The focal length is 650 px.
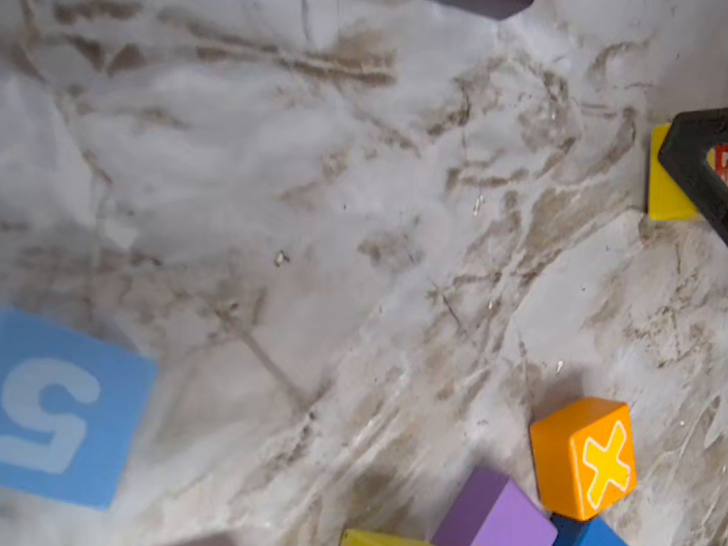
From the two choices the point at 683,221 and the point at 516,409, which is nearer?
the point at 516,409

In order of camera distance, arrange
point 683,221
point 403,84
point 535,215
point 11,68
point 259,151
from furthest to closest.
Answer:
point 683,221
point 535,215
point 403,84
point 259,151
point 11,68

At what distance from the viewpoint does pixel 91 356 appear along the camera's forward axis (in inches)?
5.08

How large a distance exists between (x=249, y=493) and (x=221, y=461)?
1.1 centimetres

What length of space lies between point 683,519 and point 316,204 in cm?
20.0

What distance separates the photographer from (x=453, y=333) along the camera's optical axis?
19.3 cm

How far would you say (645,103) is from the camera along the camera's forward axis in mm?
237

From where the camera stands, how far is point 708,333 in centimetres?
25.8

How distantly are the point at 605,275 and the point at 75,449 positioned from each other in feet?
0.571

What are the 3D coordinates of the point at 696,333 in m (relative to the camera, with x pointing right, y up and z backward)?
(0.133, -0.023, -0.254)

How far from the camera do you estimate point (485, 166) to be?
20.0 cm

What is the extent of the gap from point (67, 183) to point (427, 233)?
3.57 inches

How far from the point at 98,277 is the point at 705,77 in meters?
0.225

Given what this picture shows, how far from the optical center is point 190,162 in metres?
0.157

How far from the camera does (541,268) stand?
211 mm

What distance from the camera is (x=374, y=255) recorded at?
0.180 m

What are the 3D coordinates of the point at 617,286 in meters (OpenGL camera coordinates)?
(0.090, -0.005, -0.230)

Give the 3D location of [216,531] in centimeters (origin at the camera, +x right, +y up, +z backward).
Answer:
(-3.6, -6.0, -15.5)

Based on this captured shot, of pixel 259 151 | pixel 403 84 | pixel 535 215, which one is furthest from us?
pixel 535 215

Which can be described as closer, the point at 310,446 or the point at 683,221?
the point at 310,446

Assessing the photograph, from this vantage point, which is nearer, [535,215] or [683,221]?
[535,215]

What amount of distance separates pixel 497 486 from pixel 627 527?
0.279 feet

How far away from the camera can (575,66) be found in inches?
8.64
